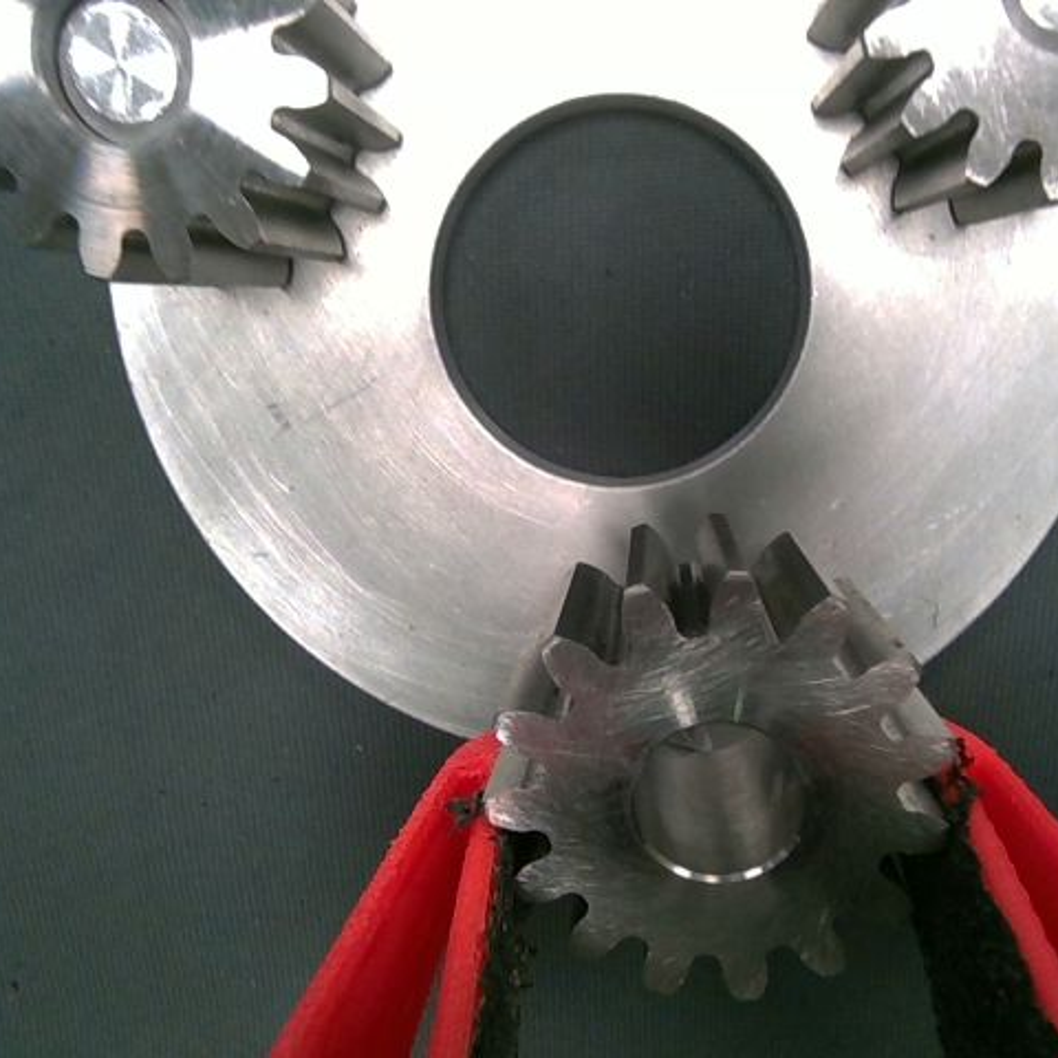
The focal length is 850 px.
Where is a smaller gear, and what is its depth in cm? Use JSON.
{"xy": [724, 805], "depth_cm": 8.0}
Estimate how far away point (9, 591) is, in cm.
13.4
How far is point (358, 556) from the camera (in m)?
0.12
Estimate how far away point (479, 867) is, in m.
0.07
